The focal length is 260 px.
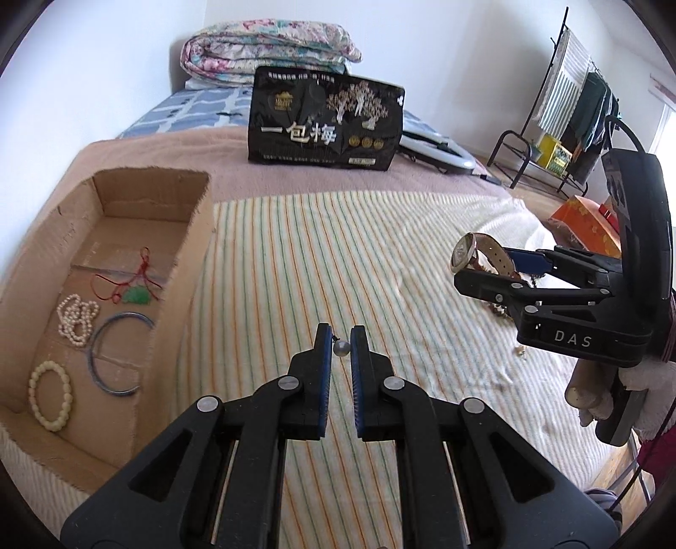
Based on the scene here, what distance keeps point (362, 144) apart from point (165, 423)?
1.348 feet

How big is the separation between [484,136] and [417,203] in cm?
208.1

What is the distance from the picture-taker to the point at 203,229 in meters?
0.196

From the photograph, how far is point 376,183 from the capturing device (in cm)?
38.2

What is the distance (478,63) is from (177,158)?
2057 millimetres

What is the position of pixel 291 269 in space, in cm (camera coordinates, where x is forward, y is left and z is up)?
(23.4, 4.3, -0.3)

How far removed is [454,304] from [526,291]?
0.129m

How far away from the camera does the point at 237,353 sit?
17.2 centimetres

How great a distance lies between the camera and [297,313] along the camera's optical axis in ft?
0.674

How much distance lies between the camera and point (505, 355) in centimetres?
21.5

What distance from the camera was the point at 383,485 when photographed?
12.7 cm

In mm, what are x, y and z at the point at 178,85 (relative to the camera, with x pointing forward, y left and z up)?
(768, 698, 789)

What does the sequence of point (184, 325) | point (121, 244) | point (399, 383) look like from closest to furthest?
point (399, 383)
point (184, 325)
point (121, 244)

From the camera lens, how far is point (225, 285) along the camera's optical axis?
0.207 metres

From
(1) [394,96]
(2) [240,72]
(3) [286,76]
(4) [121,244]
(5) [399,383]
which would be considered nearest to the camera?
(5) [399,383]

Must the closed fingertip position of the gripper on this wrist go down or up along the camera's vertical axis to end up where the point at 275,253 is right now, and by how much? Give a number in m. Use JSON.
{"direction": "up", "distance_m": 0.047}

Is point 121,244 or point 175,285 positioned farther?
point 121,244

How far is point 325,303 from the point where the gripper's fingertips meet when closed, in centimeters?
8.7

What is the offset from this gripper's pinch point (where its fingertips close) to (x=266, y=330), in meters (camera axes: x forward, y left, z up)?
(0.059, 0.055, -0.014)

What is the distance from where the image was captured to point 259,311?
0.652 feet

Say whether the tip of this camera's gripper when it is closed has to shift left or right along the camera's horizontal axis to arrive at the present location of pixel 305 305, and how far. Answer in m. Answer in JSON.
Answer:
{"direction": "left", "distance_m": 0.027}

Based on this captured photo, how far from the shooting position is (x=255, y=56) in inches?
29.43

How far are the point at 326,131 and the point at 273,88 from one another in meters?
0.104

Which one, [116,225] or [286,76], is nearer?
[116,225]

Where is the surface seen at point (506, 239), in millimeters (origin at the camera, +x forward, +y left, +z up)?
(361, -275, 45)

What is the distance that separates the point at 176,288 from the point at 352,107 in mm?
345

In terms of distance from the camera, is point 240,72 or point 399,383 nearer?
point 399,383
